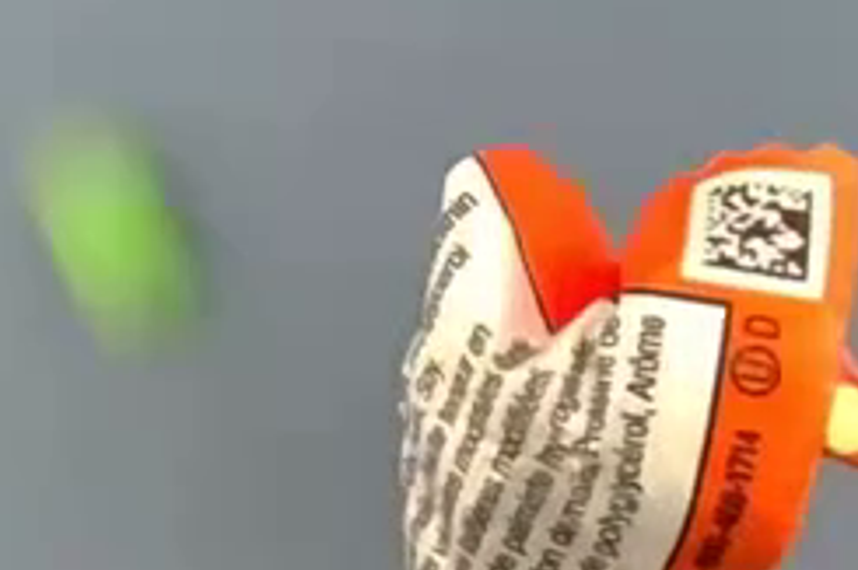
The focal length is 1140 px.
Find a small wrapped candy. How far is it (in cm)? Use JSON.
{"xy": [618, 445], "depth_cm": 6.7}
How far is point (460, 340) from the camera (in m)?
0.073
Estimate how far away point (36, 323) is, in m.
0.120
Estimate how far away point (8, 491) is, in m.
0.125
